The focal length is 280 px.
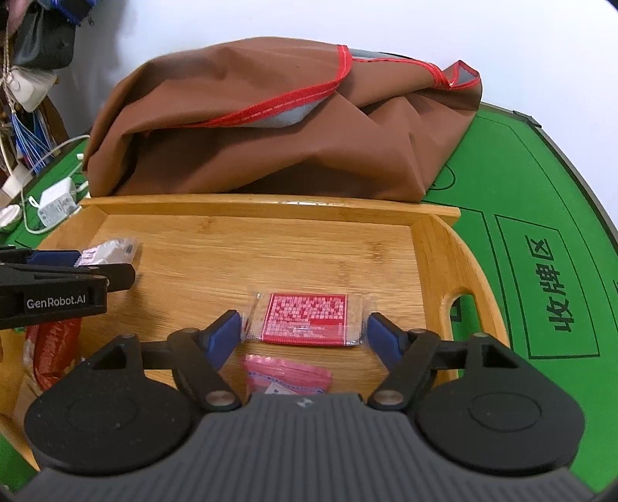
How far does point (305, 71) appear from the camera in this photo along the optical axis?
0.696 feet

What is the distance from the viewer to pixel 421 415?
4.9 cm

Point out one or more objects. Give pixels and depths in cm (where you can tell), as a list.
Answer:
- red sausage-shaped packet (54, 351)
- pink plastic packet (288, 373): 13.5 cm
- green felt desk (514, 185): 28.6 cm

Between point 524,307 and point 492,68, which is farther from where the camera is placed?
point 492,68

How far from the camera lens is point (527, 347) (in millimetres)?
155

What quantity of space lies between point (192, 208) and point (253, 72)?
0.13 meters

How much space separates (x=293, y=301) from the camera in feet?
0.52

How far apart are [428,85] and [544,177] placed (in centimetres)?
22.4

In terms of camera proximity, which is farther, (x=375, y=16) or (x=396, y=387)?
(x=375, y=16)

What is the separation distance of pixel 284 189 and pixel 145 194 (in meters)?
0.14

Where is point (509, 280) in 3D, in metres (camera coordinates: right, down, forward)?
(0.171, 0.029, 0.195)

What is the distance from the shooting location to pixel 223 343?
0.355 feet

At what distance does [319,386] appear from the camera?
0.13 m

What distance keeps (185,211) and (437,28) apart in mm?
589

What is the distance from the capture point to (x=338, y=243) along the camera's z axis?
0.21 meters

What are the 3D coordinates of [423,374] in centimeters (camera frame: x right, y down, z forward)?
(3.2, 3.4, 6.7)

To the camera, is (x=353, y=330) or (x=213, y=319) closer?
(x=353, y=330)

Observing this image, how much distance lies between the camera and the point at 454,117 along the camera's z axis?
352mm
